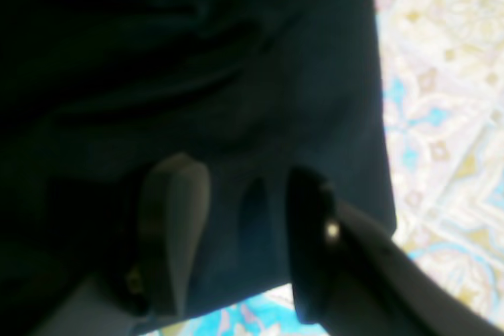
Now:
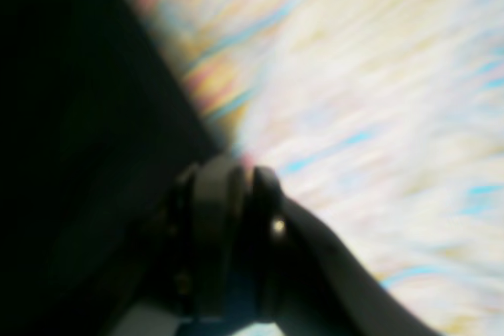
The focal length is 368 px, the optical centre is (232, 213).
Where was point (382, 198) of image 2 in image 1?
[429, 177]
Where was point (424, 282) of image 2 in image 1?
[447, 258]
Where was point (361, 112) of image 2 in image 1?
[428, 93]
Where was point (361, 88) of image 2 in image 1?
[433, 70]
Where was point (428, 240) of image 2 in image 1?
[459, 222]
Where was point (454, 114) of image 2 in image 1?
out of view
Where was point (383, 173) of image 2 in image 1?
[435, 153]
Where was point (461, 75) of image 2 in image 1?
out of view
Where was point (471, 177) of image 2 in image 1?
out of view
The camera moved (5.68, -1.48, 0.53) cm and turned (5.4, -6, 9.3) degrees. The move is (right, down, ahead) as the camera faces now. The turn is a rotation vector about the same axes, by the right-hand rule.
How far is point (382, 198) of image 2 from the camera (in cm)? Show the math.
Match in image 1: (429, 177)
Lens distortion: small
Corrected for the turn = (429, 177) rotated by (-5.4, 6, -9.3) degrees = (473, 174)
Disparity in x = 473 - 382 = 91 px
Pixels from centre = 473 - 232 = 241 px
Depth = (focal length · move right - pixels from centre · move ahead) / disparity = (368 · 5.68 - 241 · 0.53) / 91 = (2090.24 - 127.73) / 91 = 1962.51 / 91 = 21.6 cm
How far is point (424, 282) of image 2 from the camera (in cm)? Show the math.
Match in image 1: (447, 258)
Lens distortion: small
Corrected for the turn = (447, 258) rotated by (-5.4, 6, -9.3) degrees = (513, 256)
Disparity in x = 513 - 424 = 89 px
Pixels from centre = 513 - 232 = 281 px
Depth = (focal length · move right - pixels from centre · move ahead) / disparity = (368 · 5.68 - 281 · 0.53) / 89 = (2090.24 - 148.93) / 89 = 1941.31 / 89 = 21.8 cm
